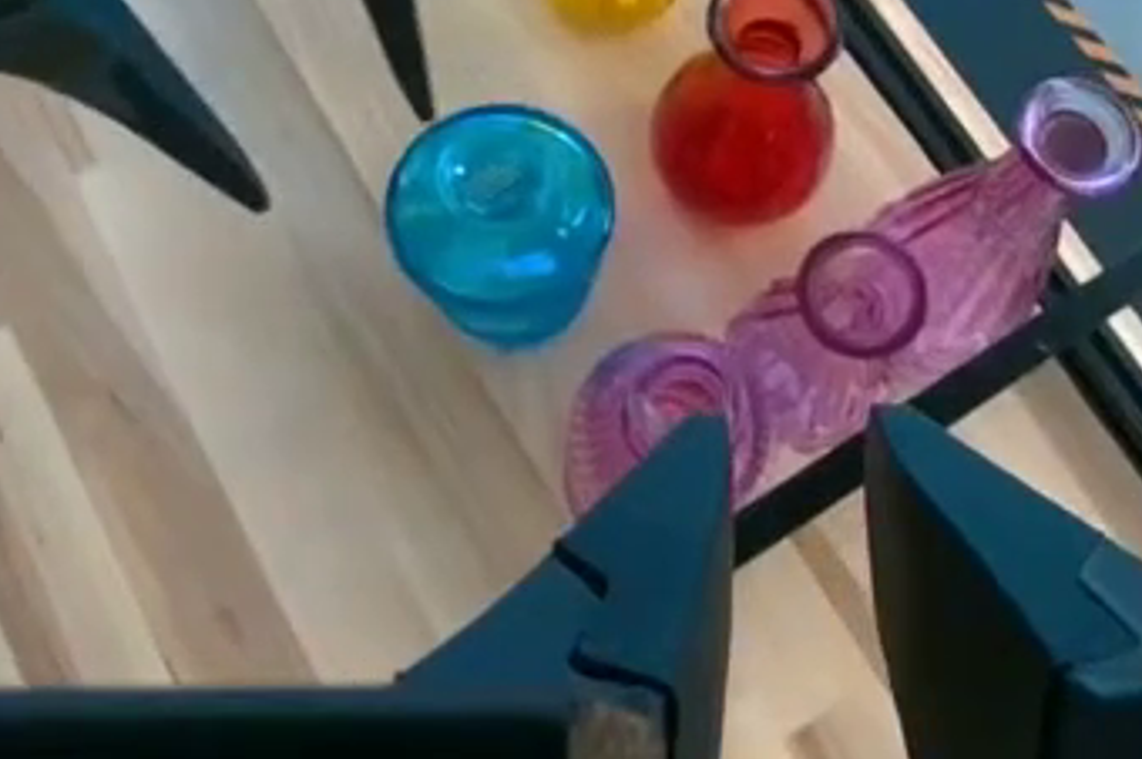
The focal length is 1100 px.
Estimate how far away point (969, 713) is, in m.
0.08
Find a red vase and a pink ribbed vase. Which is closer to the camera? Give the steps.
Red vase: at (747, 112), depth ≈ 36.9 cm
Pink ribbed vase: at (979, 223), depth ≈ 32.4 cm
Compare the depths: 32.4 < 36.9
Answer: pink ribbed vase
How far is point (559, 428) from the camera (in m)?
0.39
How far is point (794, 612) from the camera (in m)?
0.42
